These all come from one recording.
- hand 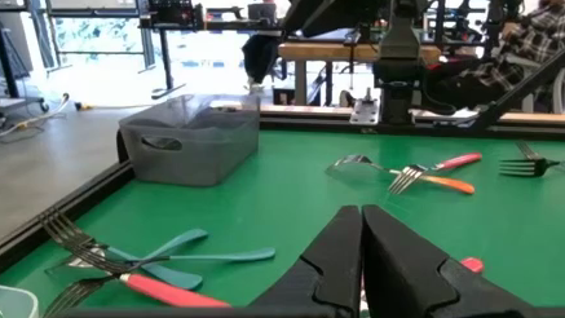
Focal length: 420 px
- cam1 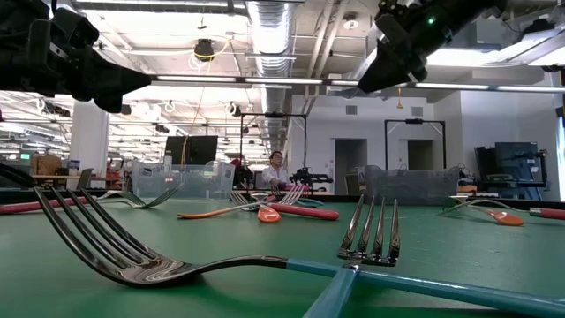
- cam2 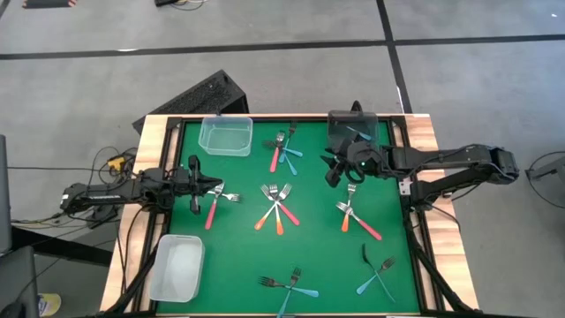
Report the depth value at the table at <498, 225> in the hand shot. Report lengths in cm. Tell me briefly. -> Around 43.4 cm.
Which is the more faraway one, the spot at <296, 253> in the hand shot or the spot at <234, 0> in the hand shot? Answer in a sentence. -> The spot at <234, 0> in the hand shot is farther.
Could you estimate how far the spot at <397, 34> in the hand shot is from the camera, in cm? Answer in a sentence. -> Its depth is about 66.9 cm.
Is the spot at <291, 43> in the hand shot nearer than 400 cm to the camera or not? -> Yes
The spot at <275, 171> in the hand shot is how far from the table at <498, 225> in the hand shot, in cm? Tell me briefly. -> Just about 30.3 cm.
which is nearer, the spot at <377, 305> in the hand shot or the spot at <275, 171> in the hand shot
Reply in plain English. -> The spot at <377, 305> in the hand shot, by the look of it.
